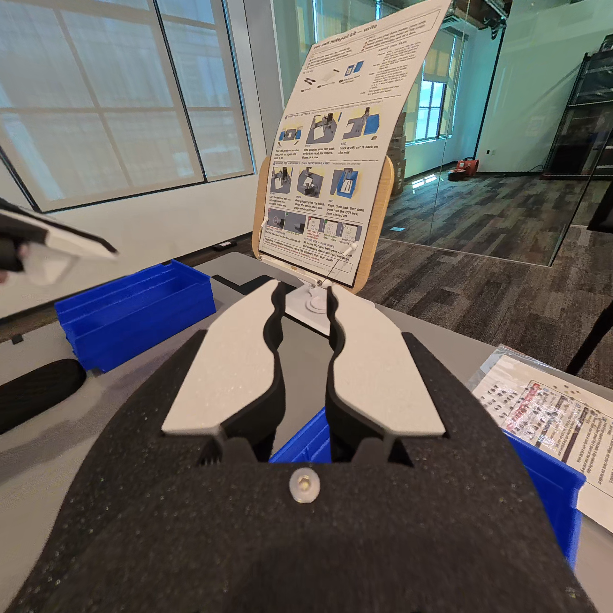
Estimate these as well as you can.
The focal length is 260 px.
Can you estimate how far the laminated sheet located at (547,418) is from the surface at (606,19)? 6.914 m
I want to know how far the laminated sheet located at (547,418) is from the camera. 0.367 m
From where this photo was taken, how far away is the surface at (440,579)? 0.039 m
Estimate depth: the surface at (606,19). 3.799 m
